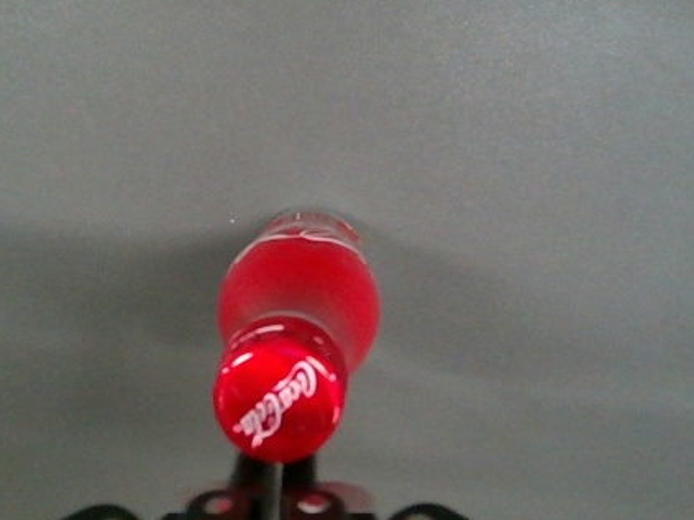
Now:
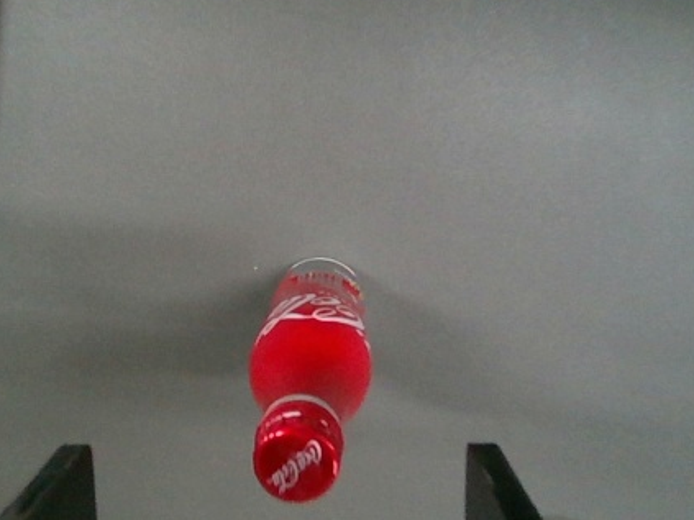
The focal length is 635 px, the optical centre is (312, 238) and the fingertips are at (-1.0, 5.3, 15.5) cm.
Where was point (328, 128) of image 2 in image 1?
[315, 48]
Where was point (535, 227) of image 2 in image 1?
[567, 162]
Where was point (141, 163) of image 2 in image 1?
[92, 97]
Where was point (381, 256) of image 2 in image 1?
[384, 202]
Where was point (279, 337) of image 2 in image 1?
[257, 257]
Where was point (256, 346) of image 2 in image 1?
[228, 275]
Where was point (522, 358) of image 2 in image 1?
[556, 321]
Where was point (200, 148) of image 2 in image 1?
[162, 76]
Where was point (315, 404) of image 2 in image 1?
[305, 321]
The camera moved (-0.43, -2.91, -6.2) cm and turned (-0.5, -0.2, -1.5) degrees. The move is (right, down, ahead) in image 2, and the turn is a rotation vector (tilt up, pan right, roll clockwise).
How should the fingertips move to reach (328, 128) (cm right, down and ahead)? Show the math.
Match in image 1: (315, 48)
Lens distortion: small
Corrected for the turn = (315, 48) rotated by (0.5, 0.2, 1.5) degrees = (322, 42)
Parallax in y = 42 − 128 = -86 px
Pixels from centre = 42 − 238 = -196 px
Depth = (focal length × move down − pixels from centre × move ahead) ÷ parallax = (635 × (-2.91) − (-196) × (-6.2)) ÷ (-86) = (-1847.85 − 1215.2) ÷ (-86) = -3063.05 ÷ (-86) = 35.6 cm
Right of the camera = (x − centre x) × depth ÷ focal length = (328 − 312) × 35.6 ÷ 635 = 0.9 cm
Down from the camera = (y − centre y) × depth ÷ focal length = (128 − 238) × 35.6 ÷ 635 = -6.2 cm
From the fingertips = (right, down, depth) − fingertips = (0.9, -6.2, 35.6) − (-1.0, 5.3, 15.5) = (1.9, -11.5, 20.1) cm
Between the fingers? no
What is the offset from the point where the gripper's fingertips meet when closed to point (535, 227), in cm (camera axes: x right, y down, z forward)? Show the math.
Match in image 1: (567, 162)
Lens distortion: small
Corrected for the turn = (567, 162) rotated by (0.5, 0.2, 1.5) degrees = (572, 163)
Parallax in y = 163 − 227 = -64 px
Pixels from centre = 163 − 238 = -75 px
Depth = (focal length × move down − pixels from centre × move ahead) ÷ parallax = (635 × (-2.91) − (-75) × (-6.2)) ÷ (-64) = (-1847.85 − 465) ÷ (-64) = -2312.85 ÷ (-64) = 36.1 cm
Right of the camera = (x − centre x) × depth ÷ focal length = (535 − 312) × 36.1 ÷ 635 = 12.7 cm
Down from the camera = (y − centre y) × depth ÷ focal length = (227 − 238) × 36.1 ÷ 635 = -0.6 cm
From the fingertips = (right, down, depth) − fingertips = (12.7, -0.6, 36.1) − (-1.0, 5.3, 15.5) = (13.7, -5.9, 20.6) cm
Between the fingers? no
